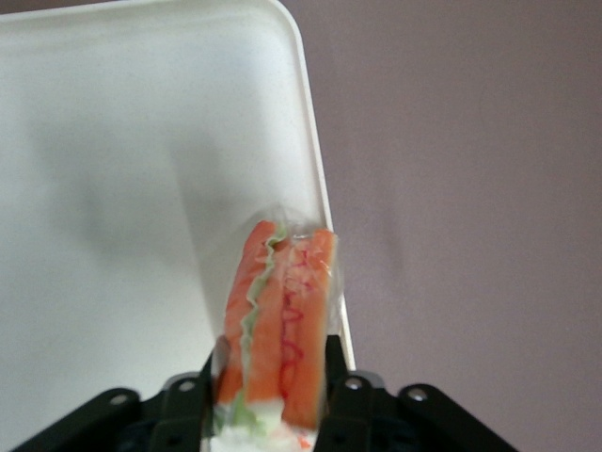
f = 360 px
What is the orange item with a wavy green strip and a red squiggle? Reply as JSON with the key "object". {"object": "sandwich"}
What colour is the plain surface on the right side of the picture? greyish purple
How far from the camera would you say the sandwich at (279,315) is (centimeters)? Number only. 13.5
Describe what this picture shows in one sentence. A black gripper holds a clear-wrapped orange sandwich with green and red filling at the edge of a white tray on a greyish purple surface.
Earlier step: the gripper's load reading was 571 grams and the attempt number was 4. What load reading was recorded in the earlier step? The load reading was 571 grams.
